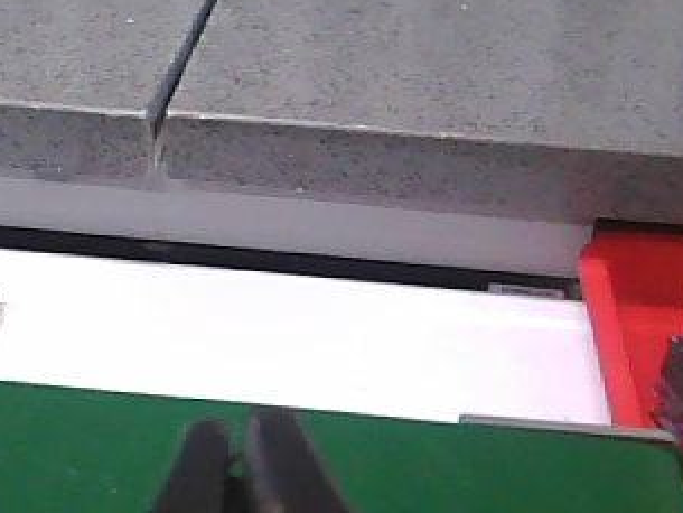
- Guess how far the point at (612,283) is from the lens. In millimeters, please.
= 574
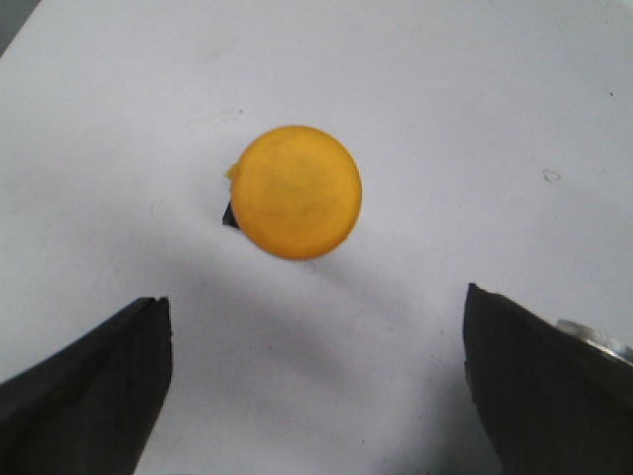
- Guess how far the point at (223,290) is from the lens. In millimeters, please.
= 207
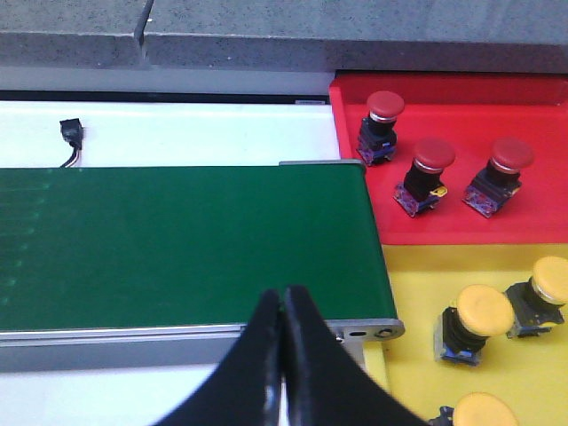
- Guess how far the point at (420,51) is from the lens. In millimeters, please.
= 492
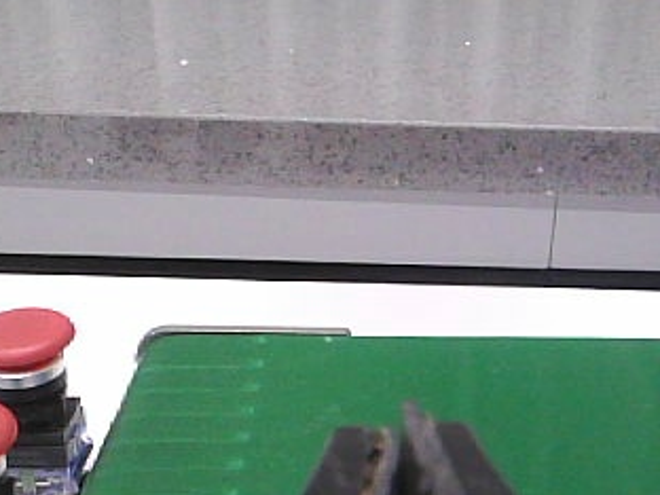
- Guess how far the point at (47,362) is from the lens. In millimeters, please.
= 384
